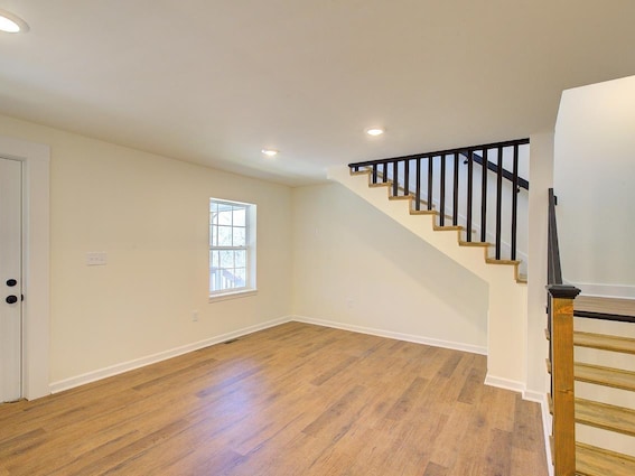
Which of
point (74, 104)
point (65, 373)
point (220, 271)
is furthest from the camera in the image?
point (220, 271)

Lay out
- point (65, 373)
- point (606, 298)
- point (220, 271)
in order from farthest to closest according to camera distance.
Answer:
point (220, 271) → point (606, 298) → point (65, 373)

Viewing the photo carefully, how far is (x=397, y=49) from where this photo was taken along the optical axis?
5.21 ft

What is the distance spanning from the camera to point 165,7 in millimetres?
1296

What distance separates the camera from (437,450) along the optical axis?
2.07 meters

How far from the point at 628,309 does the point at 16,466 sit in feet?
15.0

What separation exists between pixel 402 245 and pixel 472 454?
2.69m

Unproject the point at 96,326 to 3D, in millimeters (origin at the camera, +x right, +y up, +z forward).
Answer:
(-2108, -845, 3036)

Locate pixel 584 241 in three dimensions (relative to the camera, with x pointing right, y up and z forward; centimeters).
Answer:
(302, -4, 367)

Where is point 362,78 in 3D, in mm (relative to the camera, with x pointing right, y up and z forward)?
(261, 930, 1880)

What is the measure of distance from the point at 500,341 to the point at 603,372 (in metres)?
0.83

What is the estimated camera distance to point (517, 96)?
2.10 meters

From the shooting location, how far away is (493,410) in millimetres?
2581

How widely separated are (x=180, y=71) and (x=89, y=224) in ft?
6.60

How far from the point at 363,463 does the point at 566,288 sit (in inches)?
58.8

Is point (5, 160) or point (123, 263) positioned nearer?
point (5, 160)

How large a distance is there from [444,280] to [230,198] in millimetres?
3033

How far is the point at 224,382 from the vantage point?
3012mm

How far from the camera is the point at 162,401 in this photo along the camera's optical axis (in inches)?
104

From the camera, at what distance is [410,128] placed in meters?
2.70

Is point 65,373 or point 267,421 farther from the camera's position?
point 65,373

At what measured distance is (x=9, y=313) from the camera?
259 cm

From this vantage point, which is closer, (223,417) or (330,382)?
(223,417)
